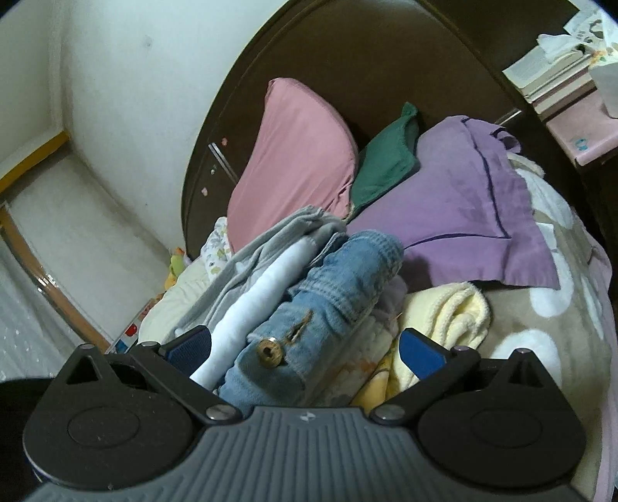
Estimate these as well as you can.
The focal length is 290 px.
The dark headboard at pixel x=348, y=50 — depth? approx. 51.5 cm
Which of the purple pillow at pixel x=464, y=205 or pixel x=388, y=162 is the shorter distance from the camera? the purple pillow at pixel x=464, y=205
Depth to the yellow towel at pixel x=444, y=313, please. approx. 16.6 cm
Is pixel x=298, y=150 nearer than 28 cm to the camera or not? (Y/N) N
